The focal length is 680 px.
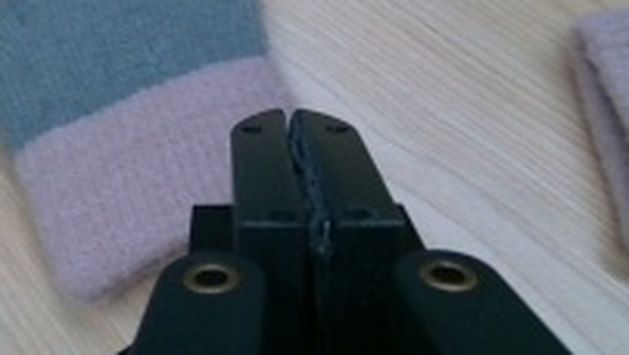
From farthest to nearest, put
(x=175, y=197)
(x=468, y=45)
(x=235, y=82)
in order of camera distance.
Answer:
(x=468, y=45)
(x=235, y=82)
(x=175, y=197)

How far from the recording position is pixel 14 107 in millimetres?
197

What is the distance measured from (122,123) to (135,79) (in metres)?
0.016

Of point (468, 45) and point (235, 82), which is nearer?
point (235, 82)

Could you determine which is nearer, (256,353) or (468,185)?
(256,353)

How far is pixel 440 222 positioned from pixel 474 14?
77 millimetres

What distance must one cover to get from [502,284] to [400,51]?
0.529 ft

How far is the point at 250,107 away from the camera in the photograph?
0.653 ft

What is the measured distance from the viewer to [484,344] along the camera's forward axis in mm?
65

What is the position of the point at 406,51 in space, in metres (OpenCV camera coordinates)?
(0.030, -0.042, 0.226)

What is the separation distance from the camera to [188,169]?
18.7cm

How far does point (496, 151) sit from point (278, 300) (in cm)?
14.8

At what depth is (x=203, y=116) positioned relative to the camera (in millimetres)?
195

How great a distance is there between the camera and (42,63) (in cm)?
20.5

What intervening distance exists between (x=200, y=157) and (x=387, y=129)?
0.060m

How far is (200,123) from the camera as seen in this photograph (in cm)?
19.4

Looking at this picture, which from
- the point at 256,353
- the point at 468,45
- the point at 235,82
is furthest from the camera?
the point at 468,45

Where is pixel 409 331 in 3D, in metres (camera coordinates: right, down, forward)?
(0.009, 0.015, 0.070)

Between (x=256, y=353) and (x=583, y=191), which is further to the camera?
(x=583, y=191)

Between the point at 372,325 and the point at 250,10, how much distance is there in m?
0.157

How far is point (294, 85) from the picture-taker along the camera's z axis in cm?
21.8

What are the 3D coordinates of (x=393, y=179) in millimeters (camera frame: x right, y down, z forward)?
(23, 0, 207)

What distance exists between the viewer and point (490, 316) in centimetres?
6.9
